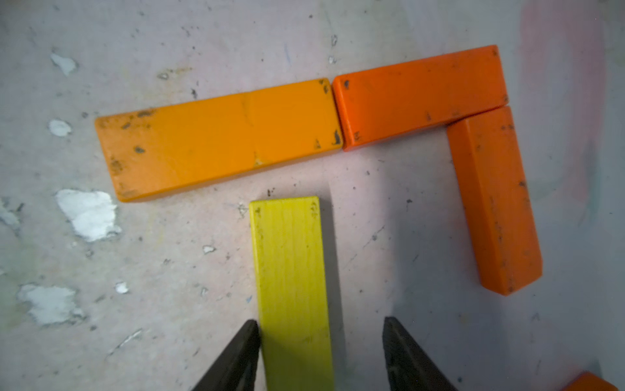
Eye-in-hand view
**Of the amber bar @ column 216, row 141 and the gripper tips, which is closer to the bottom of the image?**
The gripper tips.

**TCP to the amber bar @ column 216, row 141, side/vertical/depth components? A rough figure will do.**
Left by 4 centimetres; up by 7 centimetres; forward by 2 centimetres.

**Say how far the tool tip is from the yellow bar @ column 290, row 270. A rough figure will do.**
3 centimetres.

